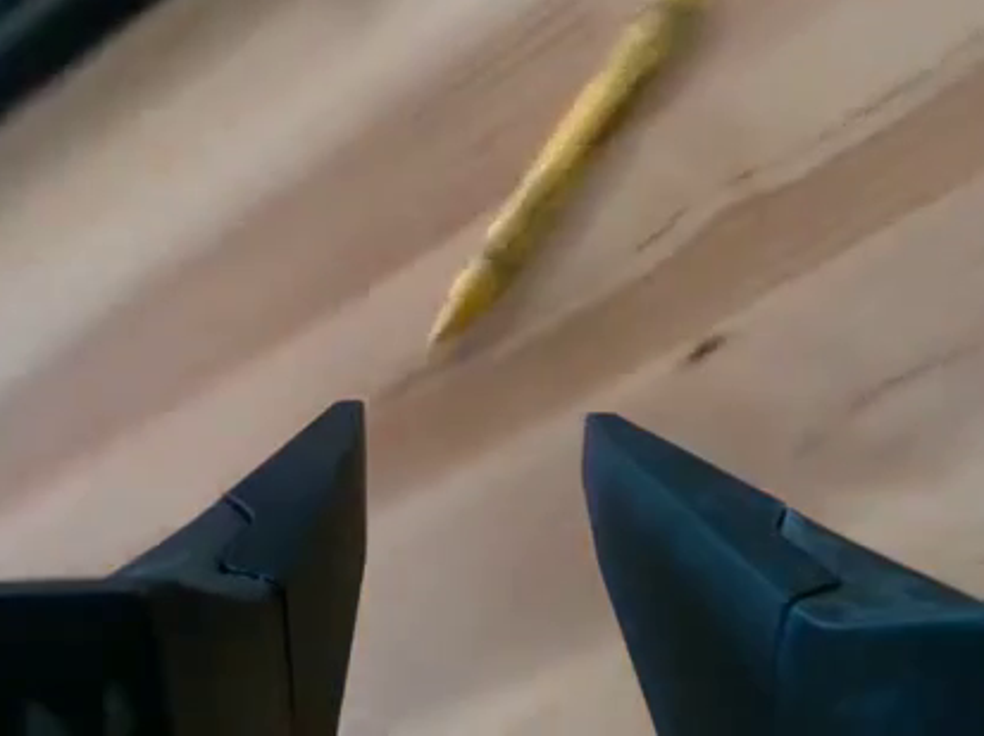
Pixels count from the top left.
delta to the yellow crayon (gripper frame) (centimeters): right 2.1 / up 3.0 / forward 6.9
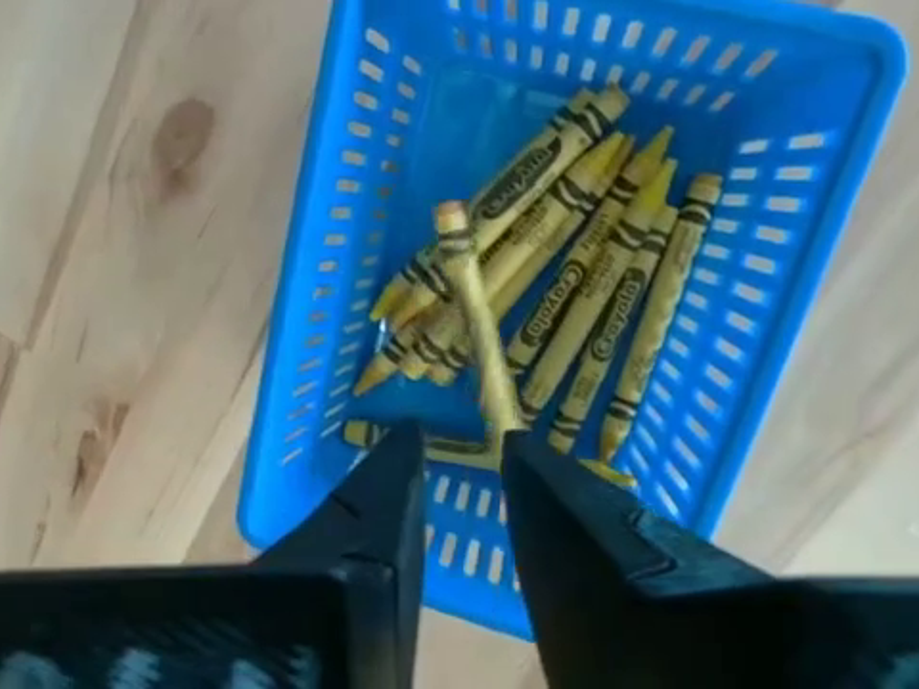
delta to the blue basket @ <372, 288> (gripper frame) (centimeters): left 2.5 / up 0.4 / forward 9.3
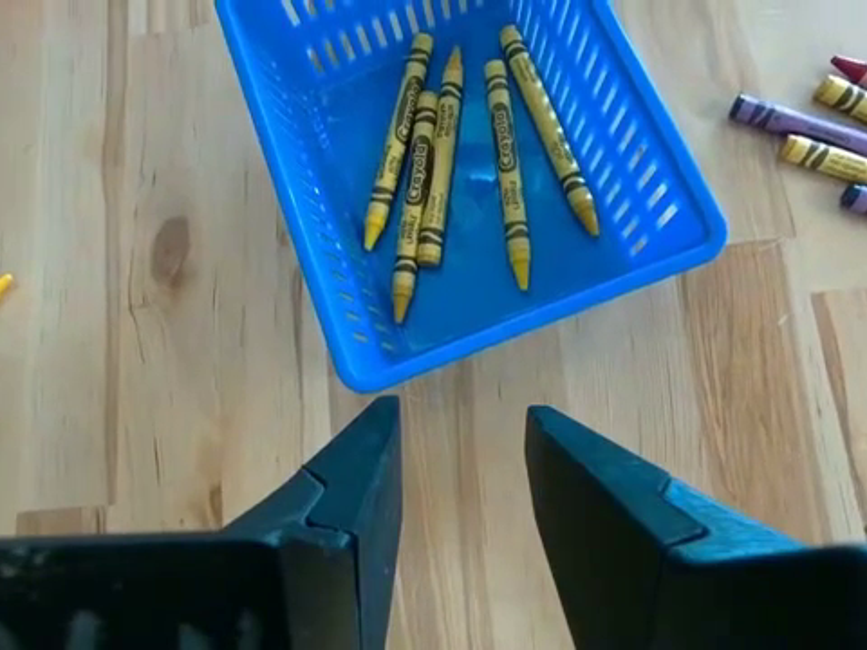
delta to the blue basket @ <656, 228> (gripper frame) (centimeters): right 6.3 / up 2.0 / forward 8.8
